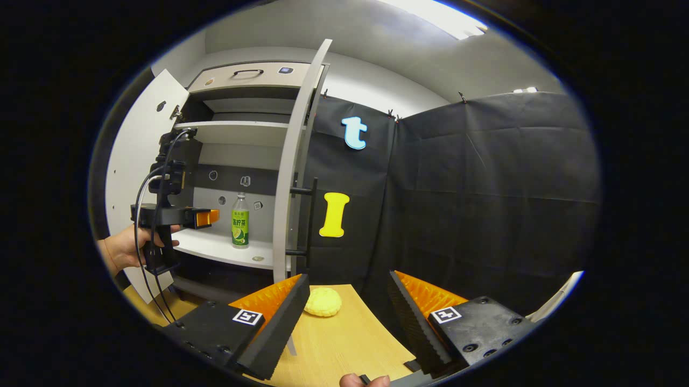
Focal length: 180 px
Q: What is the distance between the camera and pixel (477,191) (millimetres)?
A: about 655 mm
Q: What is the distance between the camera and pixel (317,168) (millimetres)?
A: about 1043 mm
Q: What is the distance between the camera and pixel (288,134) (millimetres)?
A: about 186 mm
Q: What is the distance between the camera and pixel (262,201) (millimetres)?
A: about 682 mm
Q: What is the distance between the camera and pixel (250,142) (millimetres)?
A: about 598 mm
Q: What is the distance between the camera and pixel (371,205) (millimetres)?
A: about 1205 mm
